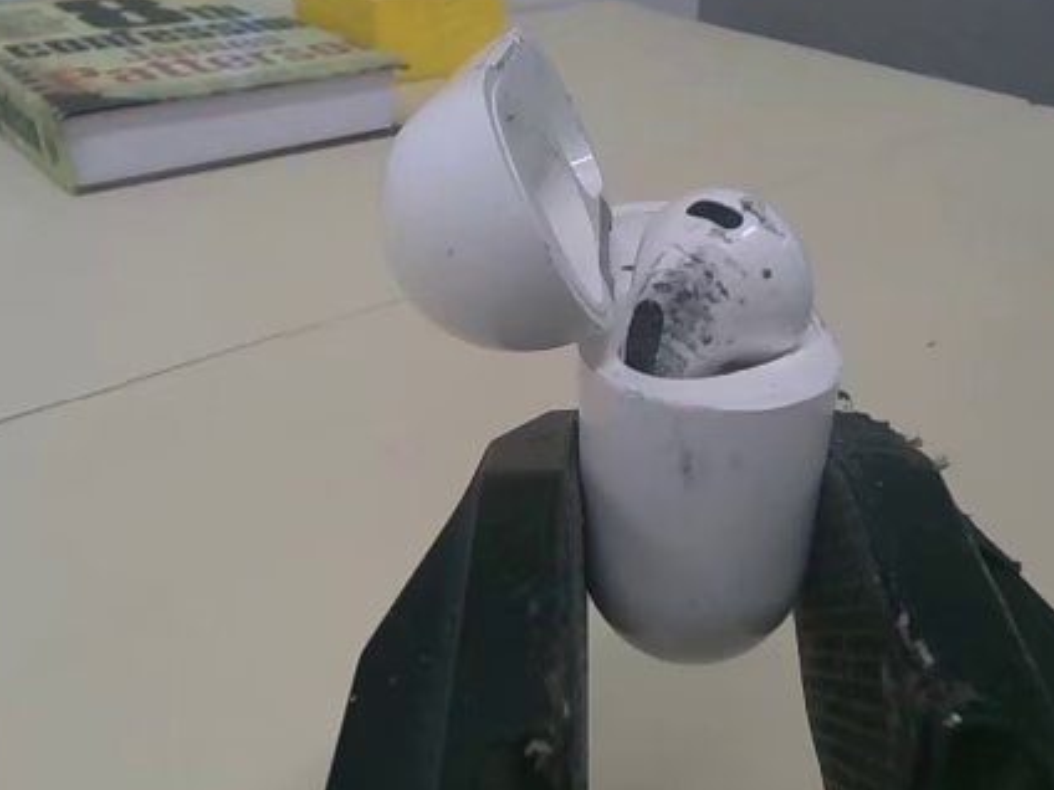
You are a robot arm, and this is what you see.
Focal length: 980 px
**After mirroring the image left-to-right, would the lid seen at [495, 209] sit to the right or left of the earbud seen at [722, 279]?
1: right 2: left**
1: right

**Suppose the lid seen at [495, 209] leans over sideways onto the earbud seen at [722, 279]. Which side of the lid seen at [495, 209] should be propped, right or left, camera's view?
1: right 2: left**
1: right

